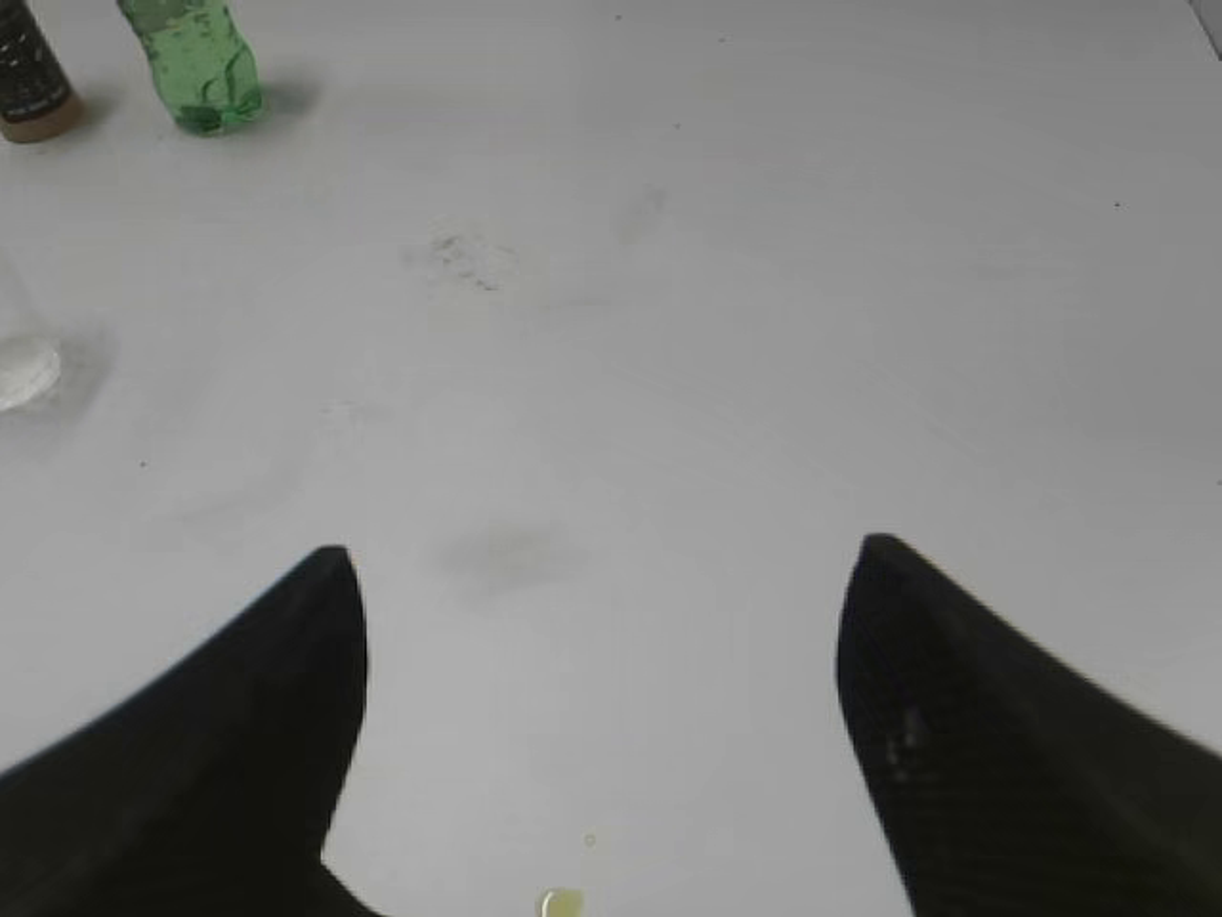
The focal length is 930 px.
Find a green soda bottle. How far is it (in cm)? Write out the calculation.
Pixel: (201, 62)
Edge pixels: (154, 74), (239, 36)
Size in pixels = √((239 - 154)² + (74 - 36)²) = 93 px
Physical size ≈ 5.3 cm
Distance = focal length × physical size / size in pixels = 930 × 5.3 / 93 = 53.0 cm
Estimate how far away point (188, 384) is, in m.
0.445
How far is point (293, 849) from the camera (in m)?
0.095
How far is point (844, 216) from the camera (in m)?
0.489
